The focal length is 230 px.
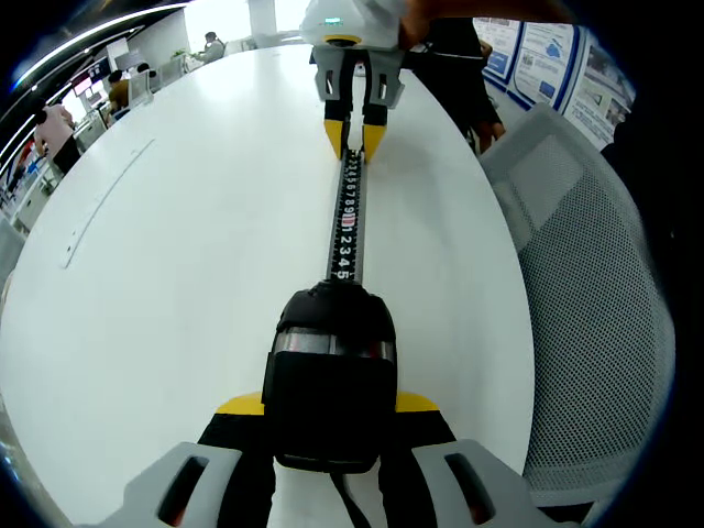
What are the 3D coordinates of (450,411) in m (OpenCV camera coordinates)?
(0.079, 0.093, 0.130)

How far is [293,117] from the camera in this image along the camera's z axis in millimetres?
295

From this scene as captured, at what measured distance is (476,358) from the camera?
0.15m

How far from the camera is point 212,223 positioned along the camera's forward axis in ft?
0.63

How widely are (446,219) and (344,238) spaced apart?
0.11 meters

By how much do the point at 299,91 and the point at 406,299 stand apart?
18.14 inches

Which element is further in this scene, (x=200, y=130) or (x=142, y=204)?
(x=200, y=130)

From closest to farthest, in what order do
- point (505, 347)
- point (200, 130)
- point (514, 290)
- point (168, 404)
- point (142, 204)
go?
point (168, 404) → point (505, 347) → point (514, 290) → point (142, 204) → point (200, 130)

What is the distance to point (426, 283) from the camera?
0.570ft

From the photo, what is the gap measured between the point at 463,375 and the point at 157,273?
0.27 m

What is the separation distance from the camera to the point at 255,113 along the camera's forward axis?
0.31 metres

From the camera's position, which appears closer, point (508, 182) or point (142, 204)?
point (142, 204)

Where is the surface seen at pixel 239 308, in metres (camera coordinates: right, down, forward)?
(-0.071, 0.022, 0.158)

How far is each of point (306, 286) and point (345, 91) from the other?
0.20m

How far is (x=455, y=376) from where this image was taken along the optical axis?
0.14 metres

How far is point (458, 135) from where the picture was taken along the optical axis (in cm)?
30.2

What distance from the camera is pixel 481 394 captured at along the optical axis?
0.441 feet
